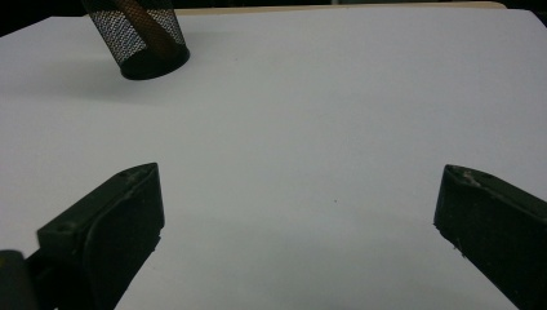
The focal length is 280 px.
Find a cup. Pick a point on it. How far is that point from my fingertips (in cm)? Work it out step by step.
Where the fingertips would meet: at (295, 171), depth ≈ 11.2 cm
Cup: at (137, 26), depth ≈ 27.3 cm
Ahead = object depth − fingertip depth = 27.3 − 11.2 = 16.1 cm
Right of the fingertips ≈ -14.2 cm
Down from the fingertips ≈ -13.2 cm
Total distance = √(ahead² + right² + down²) = √(16.1² + (-14.2)² + (-13.2)²) = 25.2 cm
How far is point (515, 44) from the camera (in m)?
0.260
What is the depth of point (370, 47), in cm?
29.3
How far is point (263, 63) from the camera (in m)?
0.297
